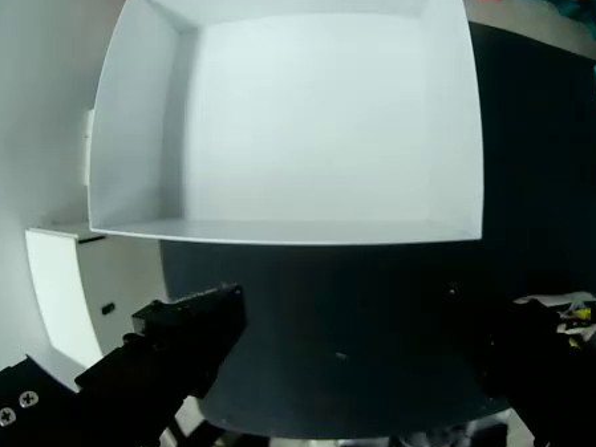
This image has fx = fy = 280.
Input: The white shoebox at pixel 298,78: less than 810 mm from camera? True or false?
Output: true
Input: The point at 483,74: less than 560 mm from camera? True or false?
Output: true
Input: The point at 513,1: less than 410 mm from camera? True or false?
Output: false
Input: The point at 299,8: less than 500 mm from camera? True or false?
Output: true
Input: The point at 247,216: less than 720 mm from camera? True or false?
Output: true
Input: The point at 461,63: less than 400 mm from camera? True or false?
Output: true
